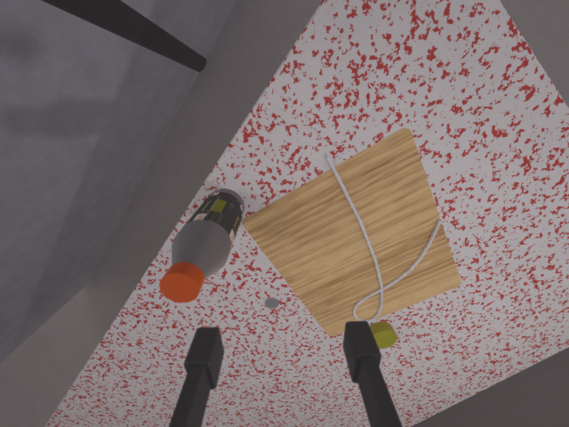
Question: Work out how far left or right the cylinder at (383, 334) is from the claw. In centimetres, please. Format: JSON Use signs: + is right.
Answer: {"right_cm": 19}

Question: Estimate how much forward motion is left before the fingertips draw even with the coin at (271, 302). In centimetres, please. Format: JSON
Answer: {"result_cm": 21}

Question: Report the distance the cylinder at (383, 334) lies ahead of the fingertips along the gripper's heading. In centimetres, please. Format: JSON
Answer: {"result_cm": 19}

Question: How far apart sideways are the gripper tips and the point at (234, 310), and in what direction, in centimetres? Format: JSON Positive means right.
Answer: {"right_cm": -8}

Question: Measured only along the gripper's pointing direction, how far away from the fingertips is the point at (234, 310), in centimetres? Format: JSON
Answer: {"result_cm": 21}

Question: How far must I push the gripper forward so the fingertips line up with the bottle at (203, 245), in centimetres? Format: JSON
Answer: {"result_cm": 9}

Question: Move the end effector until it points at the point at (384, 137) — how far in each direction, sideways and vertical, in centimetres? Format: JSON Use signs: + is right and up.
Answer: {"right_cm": 13, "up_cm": 7}

